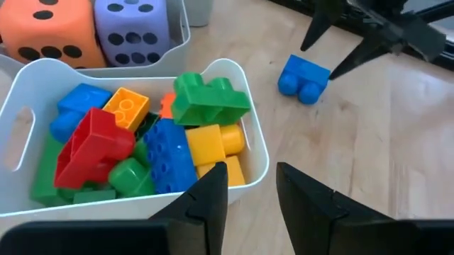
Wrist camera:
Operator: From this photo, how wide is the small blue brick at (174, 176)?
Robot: 1.3 inches
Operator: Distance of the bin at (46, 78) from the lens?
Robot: 7.7 inches
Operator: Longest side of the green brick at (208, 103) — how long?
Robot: 2.4 inches
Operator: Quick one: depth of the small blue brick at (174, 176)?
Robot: 6.6 inches
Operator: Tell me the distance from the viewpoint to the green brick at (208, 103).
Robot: 7.1 inches
